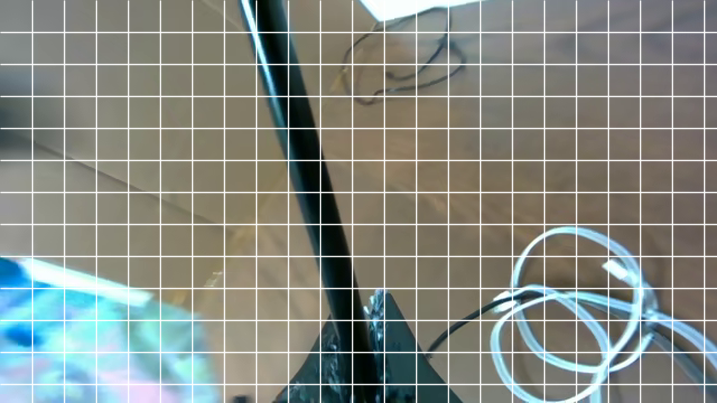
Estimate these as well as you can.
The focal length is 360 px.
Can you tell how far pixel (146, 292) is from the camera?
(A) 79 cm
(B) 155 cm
A
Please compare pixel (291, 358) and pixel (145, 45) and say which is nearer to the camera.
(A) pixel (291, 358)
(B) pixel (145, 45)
A
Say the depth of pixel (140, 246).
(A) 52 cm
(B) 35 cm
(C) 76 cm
C
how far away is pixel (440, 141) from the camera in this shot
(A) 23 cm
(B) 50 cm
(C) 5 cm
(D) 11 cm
B
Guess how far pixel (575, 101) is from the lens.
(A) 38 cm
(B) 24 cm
A
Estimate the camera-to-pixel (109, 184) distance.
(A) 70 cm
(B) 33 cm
A
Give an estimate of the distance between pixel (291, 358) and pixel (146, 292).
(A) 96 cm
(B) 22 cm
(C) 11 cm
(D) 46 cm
D
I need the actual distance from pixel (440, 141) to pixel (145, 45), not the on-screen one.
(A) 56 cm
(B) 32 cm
A
